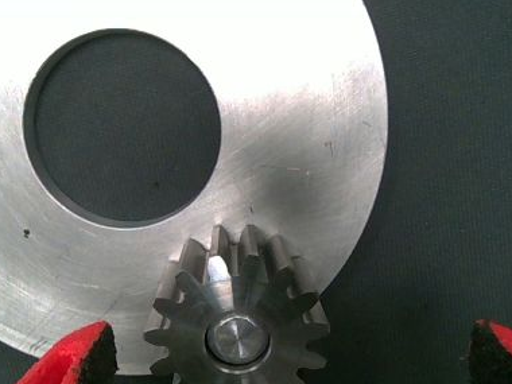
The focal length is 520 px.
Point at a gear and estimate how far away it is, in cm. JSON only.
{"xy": [236, 315], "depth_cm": 10.8}
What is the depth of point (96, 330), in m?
0.091
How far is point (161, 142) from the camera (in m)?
0.139
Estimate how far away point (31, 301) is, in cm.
14.2
